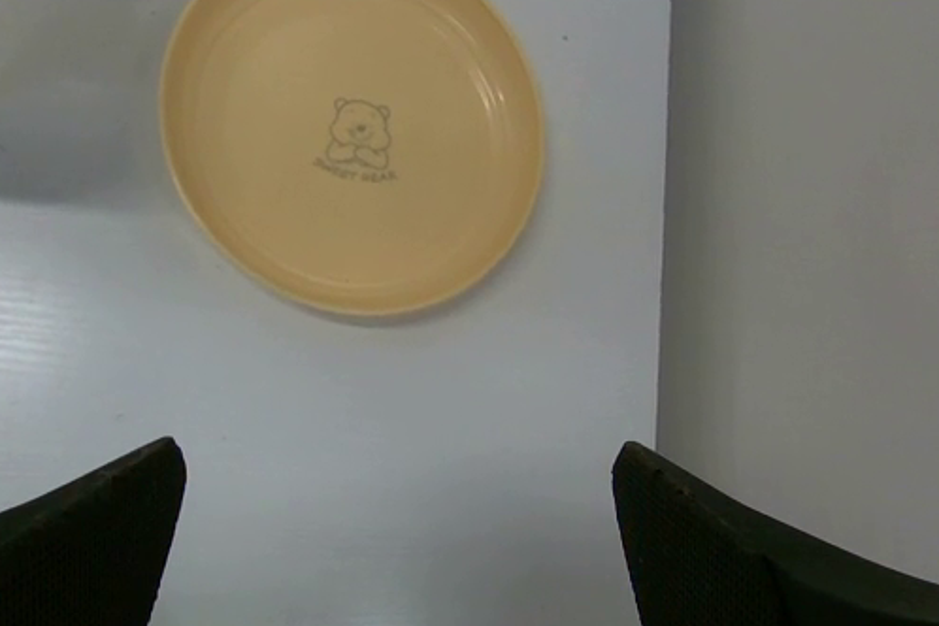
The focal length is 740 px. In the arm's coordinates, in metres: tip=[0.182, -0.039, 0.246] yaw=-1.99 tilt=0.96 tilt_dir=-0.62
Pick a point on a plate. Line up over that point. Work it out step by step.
Plate: pixel (353, 110)
Spot straight below the gripper: (287, 424)
Error right in the picture: about 0.031 m
Error up in the picture: about 0.166 m
Picture right, in the arm's axes = (cos(yaw), sin(yaw)) = (cos(-1.99), sin(-1.99)) = (-0.407, -0.913)
Picture up, in the arm's axes = (-sin(yaw), cos(yaw)) = (0.913, -0.407)
Move = error right * picture right + error up * picture up = 0.031 * (-0.407, -0.913) + 0.166 * (0.913, -0.407) = (0.139, -0.096) m
New position = tip + move = (0.182, -0.039) + (0.139, -0.096) = (0.321, -0.135) m
Distance to move = sqrt(0.139^2 + (-0.096)^2) = 0.169 m
Lined up before moving (within 0.02 m)? 0.169 >= 0.02, so no
